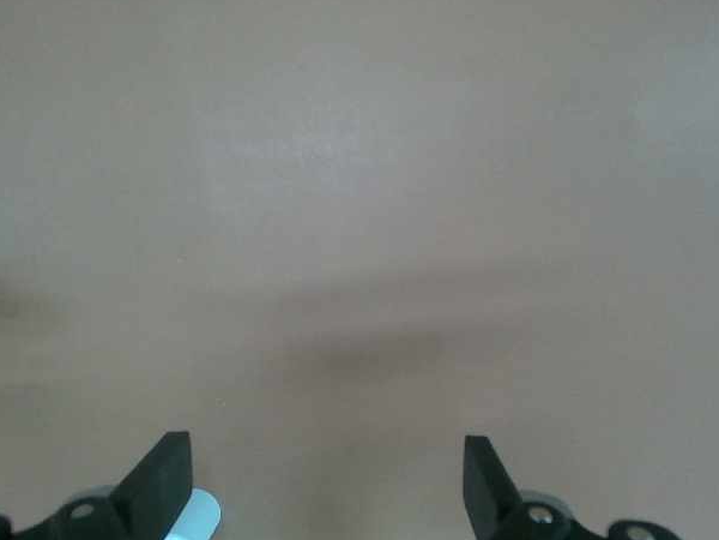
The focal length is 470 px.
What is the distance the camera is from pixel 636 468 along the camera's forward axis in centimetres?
64.4

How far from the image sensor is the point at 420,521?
0.651 m

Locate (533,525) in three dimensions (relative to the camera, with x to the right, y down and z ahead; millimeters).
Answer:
(38, 56, 100)

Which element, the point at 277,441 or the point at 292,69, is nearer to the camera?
the point at 292,69

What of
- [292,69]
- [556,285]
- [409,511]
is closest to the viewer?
[292,69]

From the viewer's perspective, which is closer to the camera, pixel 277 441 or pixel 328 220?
pixel 328 220

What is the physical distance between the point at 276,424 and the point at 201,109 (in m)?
0.417

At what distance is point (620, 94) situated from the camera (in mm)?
573

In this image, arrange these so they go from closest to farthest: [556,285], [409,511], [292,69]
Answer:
[292,69]
[556,285]
[409,511]

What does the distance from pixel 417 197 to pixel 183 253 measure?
30.6cm

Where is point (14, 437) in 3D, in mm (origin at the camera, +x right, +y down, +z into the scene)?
(-467, 227, 623)

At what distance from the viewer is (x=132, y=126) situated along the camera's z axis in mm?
569

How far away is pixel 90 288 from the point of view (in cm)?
59.7

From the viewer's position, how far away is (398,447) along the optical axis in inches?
24.97

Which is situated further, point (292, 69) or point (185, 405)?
point (185, 405)

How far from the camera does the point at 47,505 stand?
63.8 cm

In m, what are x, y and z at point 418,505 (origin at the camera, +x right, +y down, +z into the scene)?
(0.084, 0.333, 0.647)

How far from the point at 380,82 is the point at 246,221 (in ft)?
0.783

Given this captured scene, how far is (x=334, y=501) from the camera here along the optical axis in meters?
0.644

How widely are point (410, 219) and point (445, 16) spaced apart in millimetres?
246

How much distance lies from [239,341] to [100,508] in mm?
514

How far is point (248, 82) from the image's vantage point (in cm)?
56.4

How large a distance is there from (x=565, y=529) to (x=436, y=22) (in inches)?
22.90
